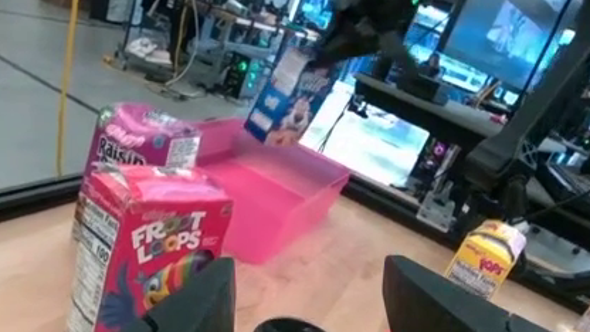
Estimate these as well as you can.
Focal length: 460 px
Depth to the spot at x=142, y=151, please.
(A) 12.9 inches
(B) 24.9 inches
A
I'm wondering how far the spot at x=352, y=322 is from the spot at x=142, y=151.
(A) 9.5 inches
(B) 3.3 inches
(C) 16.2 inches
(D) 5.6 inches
A
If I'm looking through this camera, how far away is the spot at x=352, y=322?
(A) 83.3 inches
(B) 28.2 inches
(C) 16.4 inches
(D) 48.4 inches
C
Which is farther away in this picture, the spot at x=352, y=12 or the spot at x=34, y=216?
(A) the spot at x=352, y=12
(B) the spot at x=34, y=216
A
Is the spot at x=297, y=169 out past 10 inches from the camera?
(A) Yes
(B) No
A
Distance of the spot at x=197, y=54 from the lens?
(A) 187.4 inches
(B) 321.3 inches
A
